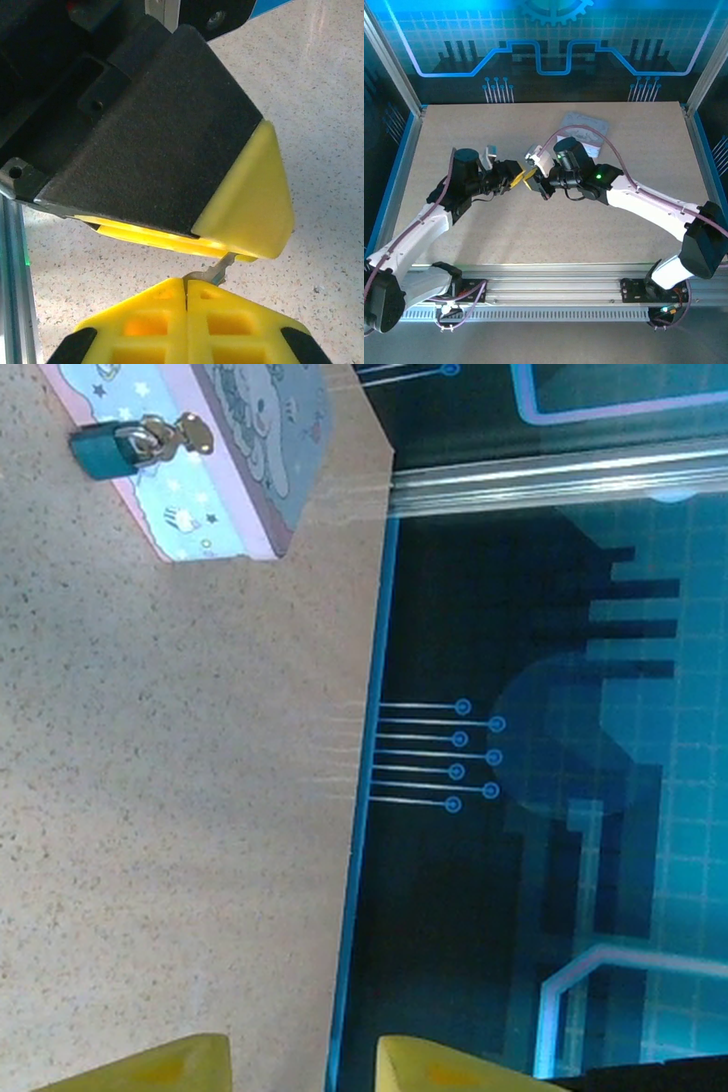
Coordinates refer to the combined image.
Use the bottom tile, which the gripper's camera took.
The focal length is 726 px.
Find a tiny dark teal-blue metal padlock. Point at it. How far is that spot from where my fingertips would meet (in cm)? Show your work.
Where the fingertips would meet: pixel (301, 1067), depth ≈ 9.3 cm
Tiny dark teal-blue metal padlock: pixel (112, 447), depth ≈ 34.1 cm
Ahead = object depth - fingertip depth = 34.1 - 9.3 = 24.8 cm
Right of the fingertips ≈ -8.6 cm
Down from the fingertips ≈ -20.3 cm
Total distance = √(ahead² + right² + down²) = √(24.8² + (-8.6)² + (-20.3)²) = 33.2 cm
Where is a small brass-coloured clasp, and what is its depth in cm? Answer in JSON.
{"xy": [188, 432], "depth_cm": 33.2}
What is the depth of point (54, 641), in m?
0.348
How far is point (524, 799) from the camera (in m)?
0.768
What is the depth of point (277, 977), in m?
0.616
